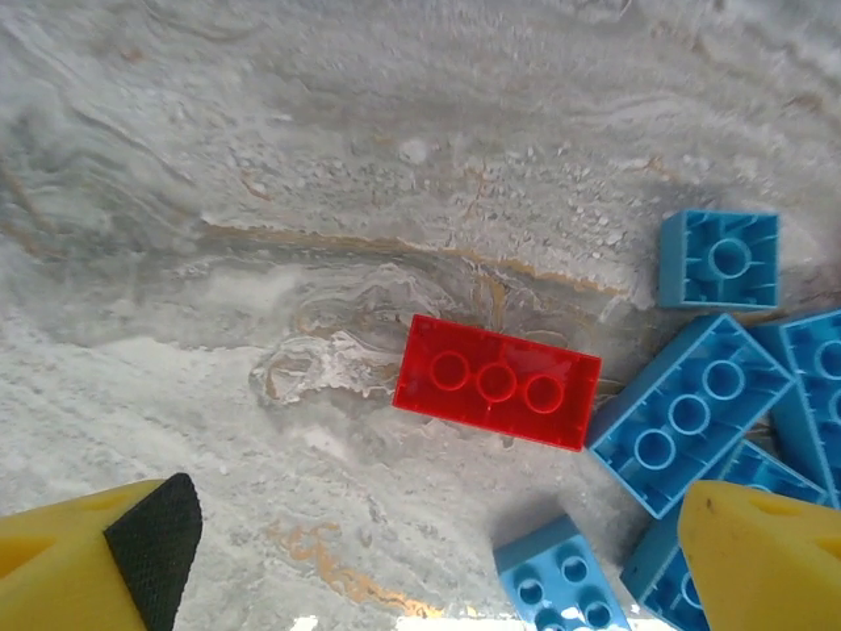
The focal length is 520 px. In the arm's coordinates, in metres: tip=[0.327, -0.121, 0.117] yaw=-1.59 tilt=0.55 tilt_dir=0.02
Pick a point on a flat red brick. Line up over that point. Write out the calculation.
Flat red brick: at (498, 380)
Where the gripper would land: (440, 437)
Error right in the image: about 0.020 m
Error up in the image: about 0.021 m
Image right, in the arm's axes = (cos(yaw), sin(yaw)) = (cos(-1.59), sin(-1.59)) = (-0.019, -1.000)
Image up, in the arm's axes = (-sin(yaw), cos(yaw)) = (1.000, -0.019)
Move = error right * image right + error up * image up = 0.020 * (-0.019, -1.000) + 0.021 * (1.000, -0.019) = (0.021, -0.020) m
Goal = tip + move = (0.327, -0.121) + (0.021, -0.020) = (0.348, -0.141) m
Length of the move = sqrt(0.021^2 + (-0.020)^2) = 0.029 m
Lined up to begin with (within 0.02 m)? 0.029 >= 0.02, so no
